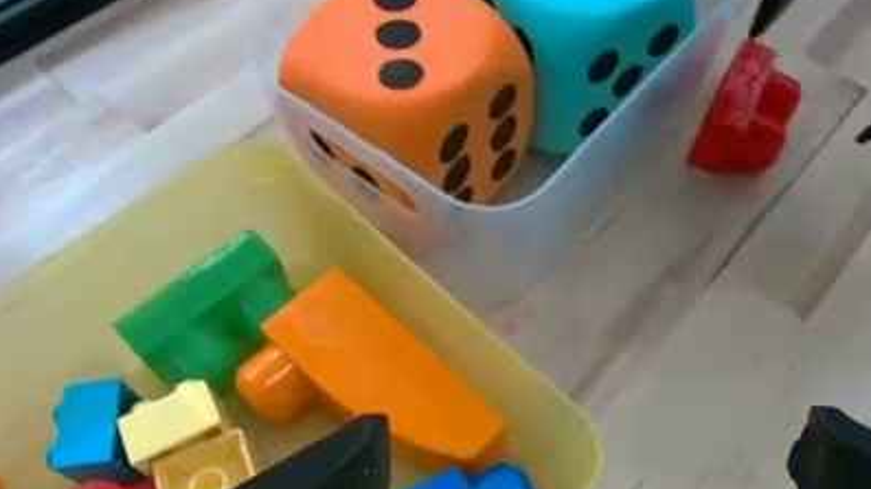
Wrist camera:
How far forward of the tool tip is the yellow translucent tray at pixel (553, 430), along the tool axis? (Unit: centimeters) Answer in JSON. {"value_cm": 12.1}
